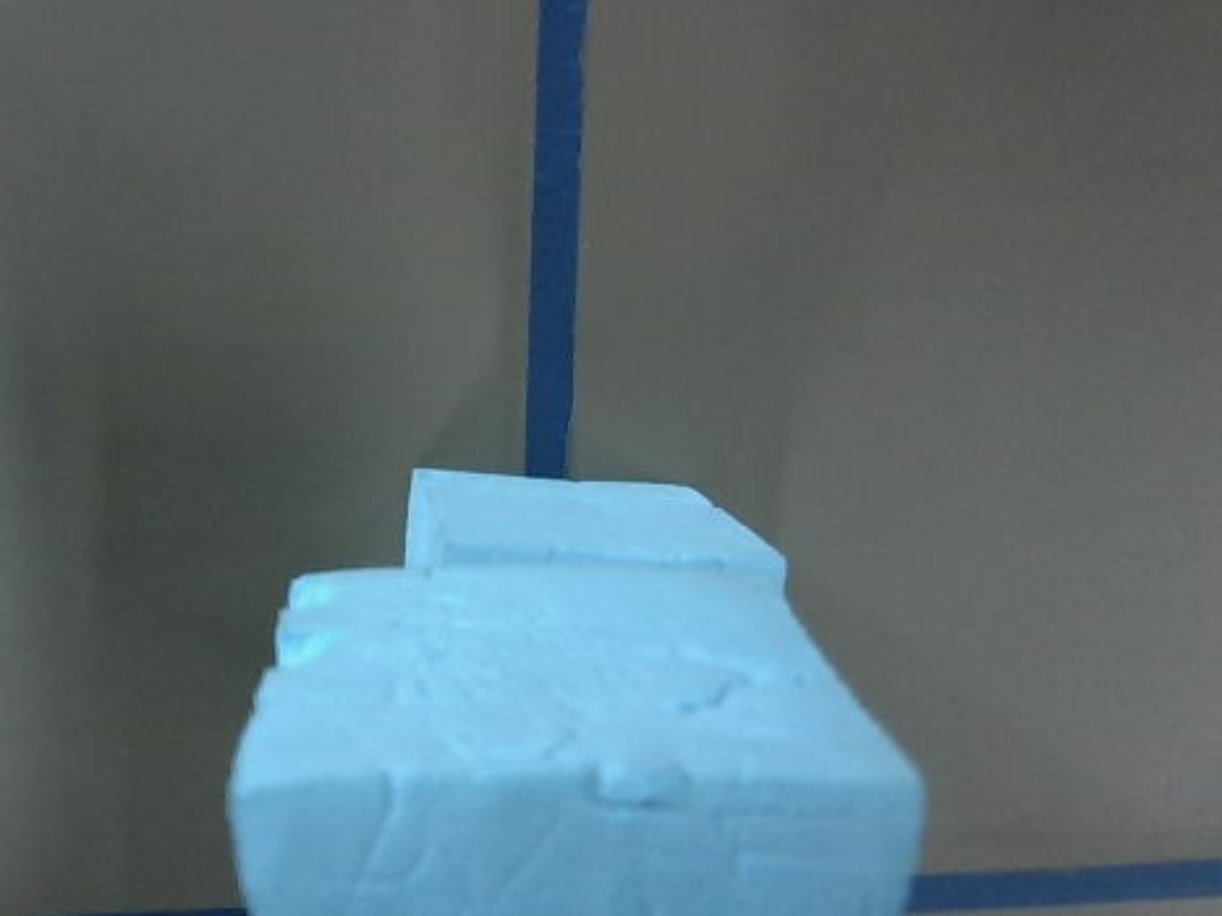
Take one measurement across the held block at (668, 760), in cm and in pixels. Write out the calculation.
Real size: about 6.7 cm
Edges: (236, 760), (909, 760)
Size in the image = 909 - 236 = 673 px
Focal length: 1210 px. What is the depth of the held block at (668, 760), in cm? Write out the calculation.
Distance from the camera = focal length * real size / size in the image = 1210 * 6.7 / 673 = 12.0 cm
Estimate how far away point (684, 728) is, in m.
0.125
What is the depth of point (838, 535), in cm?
27.0
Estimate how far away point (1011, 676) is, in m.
0.280
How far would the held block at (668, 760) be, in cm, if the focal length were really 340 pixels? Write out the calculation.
Distance from the camera = focal length * real size / size in the image = 340 * 6.7 / 673 = 3.4 cm
